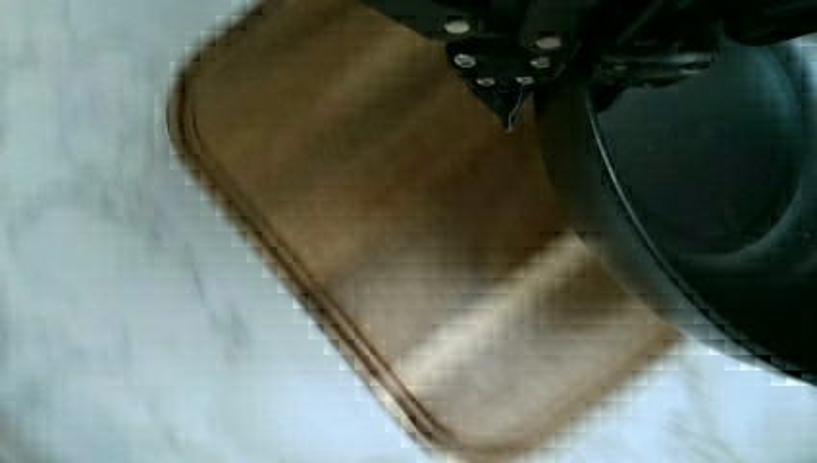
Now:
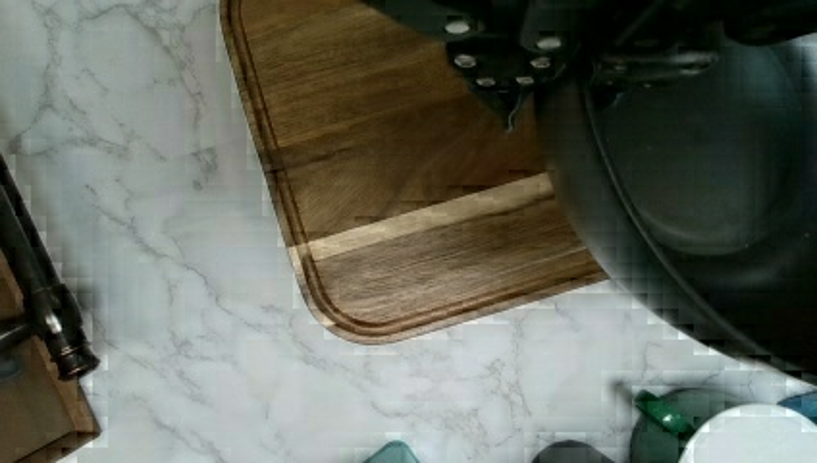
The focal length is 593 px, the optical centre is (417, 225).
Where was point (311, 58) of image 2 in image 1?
[308, 157]
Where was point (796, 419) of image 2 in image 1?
out of view
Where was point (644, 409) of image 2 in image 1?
out of view
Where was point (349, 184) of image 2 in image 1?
[419, 285]
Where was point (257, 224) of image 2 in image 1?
[329, 381]
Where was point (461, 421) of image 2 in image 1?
out of view
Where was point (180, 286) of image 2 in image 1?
out of view
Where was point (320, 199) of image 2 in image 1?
[392, 322]
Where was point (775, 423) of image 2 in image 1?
out of view
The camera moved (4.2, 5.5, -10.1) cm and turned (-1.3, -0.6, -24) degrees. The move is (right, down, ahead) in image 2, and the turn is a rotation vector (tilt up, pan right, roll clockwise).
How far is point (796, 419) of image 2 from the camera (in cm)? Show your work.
Match in image 1: out of view, so can't triangulate
Estimated depth ≈ 37.8 cm
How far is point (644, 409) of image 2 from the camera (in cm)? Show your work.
Match in image 1: out of view, so can't triangulate
Estimated depth ≈ 40.9 cm
